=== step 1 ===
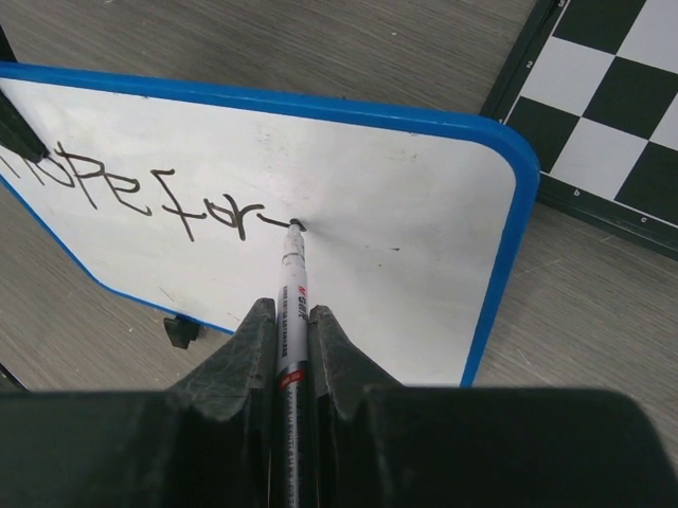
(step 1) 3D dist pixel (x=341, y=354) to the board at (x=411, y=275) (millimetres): 114
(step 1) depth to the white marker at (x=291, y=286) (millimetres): 144
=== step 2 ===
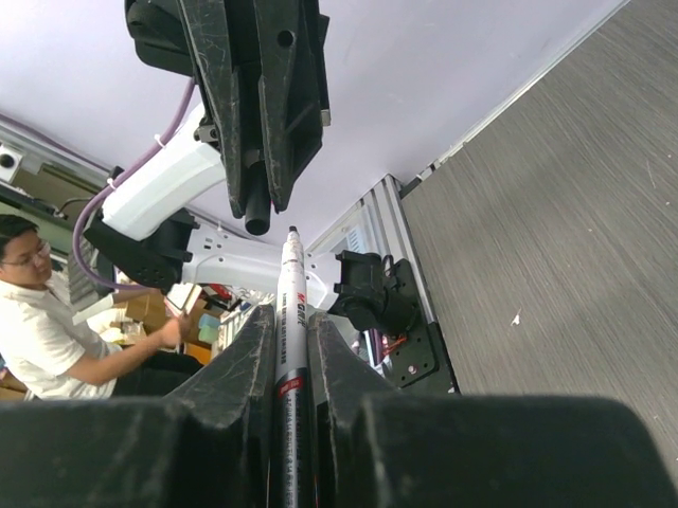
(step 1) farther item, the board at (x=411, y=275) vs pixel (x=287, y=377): board at (x=411, y=275)
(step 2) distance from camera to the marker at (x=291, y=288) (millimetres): 148
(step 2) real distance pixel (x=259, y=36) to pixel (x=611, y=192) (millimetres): 465
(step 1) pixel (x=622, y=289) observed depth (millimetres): 280
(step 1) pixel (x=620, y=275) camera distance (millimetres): 280
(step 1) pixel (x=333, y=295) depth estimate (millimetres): 243
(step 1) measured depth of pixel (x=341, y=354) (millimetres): 100
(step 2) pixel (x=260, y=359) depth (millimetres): 96
